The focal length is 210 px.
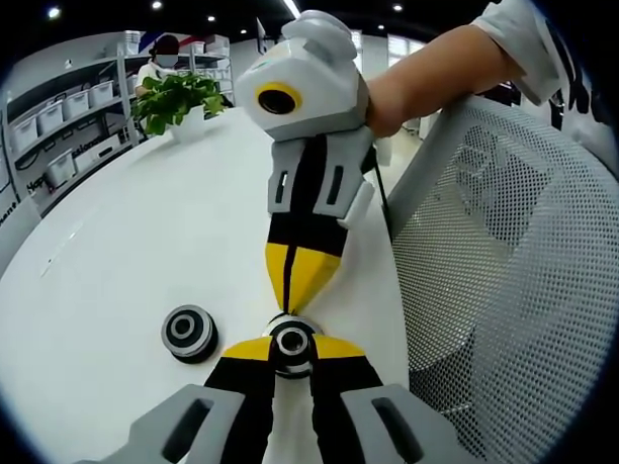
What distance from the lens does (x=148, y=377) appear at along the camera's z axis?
3.82 inches

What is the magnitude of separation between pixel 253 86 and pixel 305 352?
15.4cm

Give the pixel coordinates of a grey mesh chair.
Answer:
(500, 246)

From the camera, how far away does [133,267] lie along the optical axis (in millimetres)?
182

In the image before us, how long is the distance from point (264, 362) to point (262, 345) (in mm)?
14

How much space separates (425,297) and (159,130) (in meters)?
0.844

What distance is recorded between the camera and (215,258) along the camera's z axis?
0.196m

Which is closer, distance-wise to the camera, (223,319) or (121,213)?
(223,319)

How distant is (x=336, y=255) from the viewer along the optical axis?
0.430ft

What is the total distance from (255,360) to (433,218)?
204 mm

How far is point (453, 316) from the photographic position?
12.9 centimetres

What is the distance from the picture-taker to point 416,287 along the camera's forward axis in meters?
0.180

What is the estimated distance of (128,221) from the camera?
0.833 feet

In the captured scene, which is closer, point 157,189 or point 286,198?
point 286,198

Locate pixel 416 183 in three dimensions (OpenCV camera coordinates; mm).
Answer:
(128, -59, 231)

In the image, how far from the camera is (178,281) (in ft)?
0.563

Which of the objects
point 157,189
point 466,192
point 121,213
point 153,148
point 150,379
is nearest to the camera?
point 150,379

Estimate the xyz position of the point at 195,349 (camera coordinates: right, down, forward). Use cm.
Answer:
(-7.3, 7.5, 10.9)
